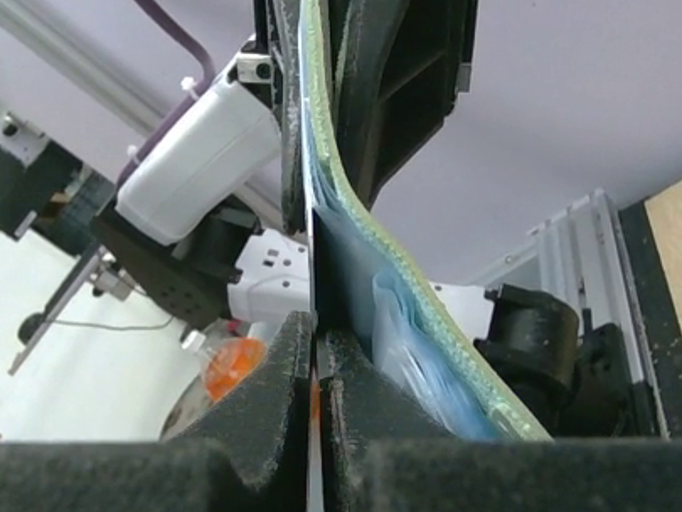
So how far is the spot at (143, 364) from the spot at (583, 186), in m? Roughly 2.686 m in a straight line.
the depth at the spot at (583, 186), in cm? The camera is 73.9 cm from the spot at (583, 186).
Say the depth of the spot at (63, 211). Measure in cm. Maybe 321.6 cm.
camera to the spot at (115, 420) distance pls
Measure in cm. It's 285.5 cm away.
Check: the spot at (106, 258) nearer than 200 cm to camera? Yes
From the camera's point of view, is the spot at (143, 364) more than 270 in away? No
